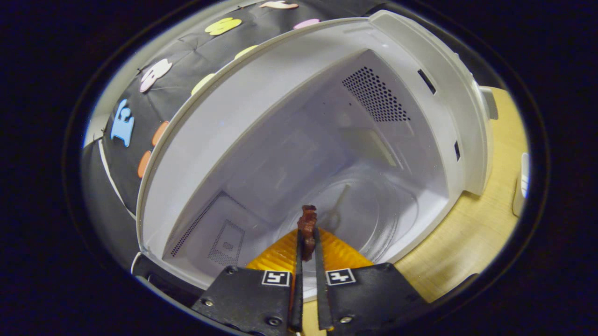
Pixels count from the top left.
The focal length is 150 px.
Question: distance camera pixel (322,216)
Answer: Approximately 25.7 centimeters.

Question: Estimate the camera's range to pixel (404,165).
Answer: Depth: 14.8 centimeters.

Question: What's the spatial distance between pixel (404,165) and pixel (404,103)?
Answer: Just about 9.8 centimeters.

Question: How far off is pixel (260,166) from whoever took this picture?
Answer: I'd say 28.5 centimeters.

